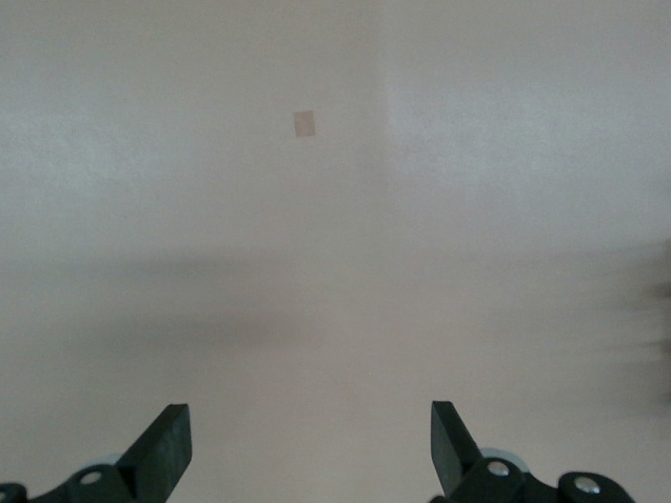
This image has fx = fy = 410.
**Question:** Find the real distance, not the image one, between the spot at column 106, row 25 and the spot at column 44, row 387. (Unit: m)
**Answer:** 0.472 metres

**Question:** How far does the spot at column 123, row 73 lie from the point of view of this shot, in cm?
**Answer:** 49.2 centimetres

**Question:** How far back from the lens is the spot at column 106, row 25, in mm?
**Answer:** 484 millimetres

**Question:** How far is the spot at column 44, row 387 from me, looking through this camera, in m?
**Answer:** 0.546 metres

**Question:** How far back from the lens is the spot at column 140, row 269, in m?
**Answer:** 0.525 metres

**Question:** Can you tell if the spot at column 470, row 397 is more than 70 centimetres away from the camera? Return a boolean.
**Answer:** false

